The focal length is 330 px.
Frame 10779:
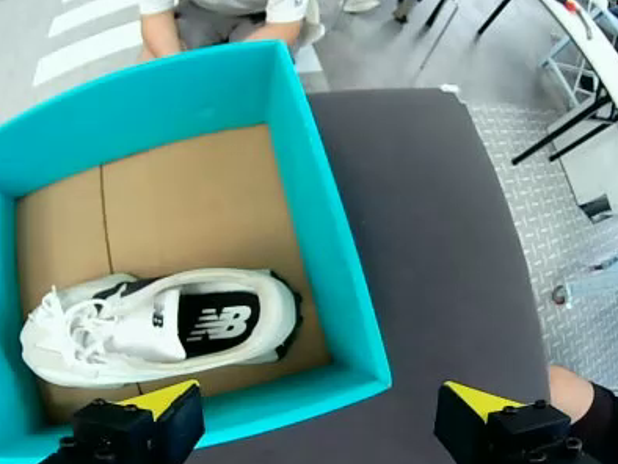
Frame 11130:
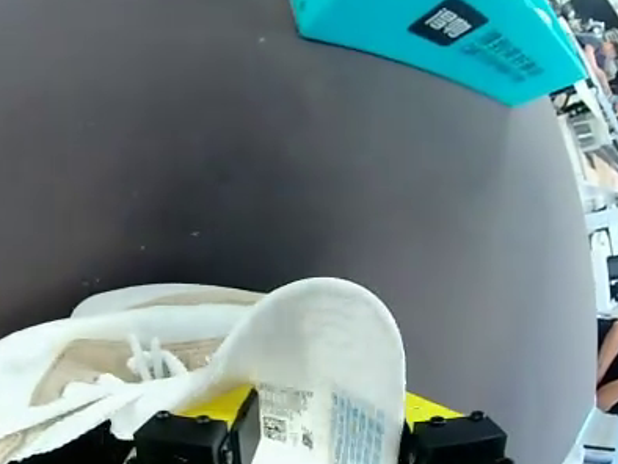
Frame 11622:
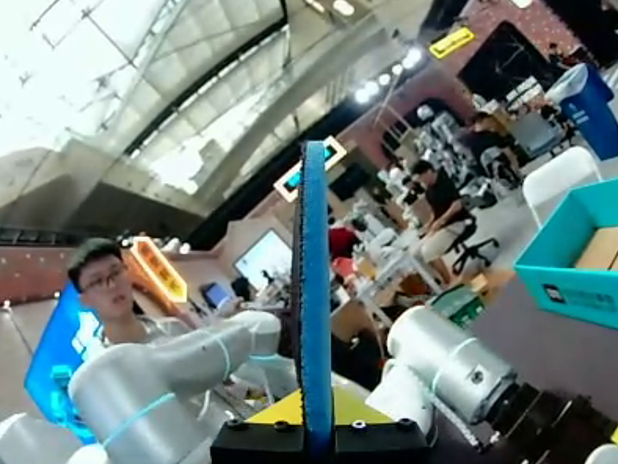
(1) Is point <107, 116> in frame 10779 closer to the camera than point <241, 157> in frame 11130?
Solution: No.
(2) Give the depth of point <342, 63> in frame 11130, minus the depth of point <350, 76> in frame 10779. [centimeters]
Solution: -119.9 centimetres.
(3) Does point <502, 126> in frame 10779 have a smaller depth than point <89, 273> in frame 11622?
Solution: No.
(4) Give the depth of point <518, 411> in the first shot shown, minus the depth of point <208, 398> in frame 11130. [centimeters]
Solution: -3.2 centimetres.
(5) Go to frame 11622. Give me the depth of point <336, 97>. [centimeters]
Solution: 711.1 centimetres.
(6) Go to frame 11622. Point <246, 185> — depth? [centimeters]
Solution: 764.3 centimetres.
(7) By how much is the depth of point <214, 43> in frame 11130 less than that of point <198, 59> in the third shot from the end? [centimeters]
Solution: 5.7 centimetres.
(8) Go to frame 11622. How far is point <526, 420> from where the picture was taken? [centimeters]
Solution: 26.4 centimetres.
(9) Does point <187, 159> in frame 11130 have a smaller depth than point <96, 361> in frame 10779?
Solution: Yes.
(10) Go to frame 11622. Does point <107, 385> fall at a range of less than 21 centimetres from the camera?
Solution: No.
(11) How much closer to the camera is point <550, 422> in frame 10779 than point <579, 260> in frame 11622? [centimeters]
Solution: 56.1 centimetres.
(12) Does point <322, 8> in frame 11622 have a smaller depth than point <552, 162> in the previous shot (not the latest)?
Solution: No.
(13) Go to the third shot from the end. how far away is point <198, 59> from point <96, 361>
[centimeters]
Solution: 26.5 centimetres.
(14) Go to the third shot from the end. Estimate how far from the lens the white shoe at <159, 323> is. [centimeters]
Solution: 21.9 centimetres.
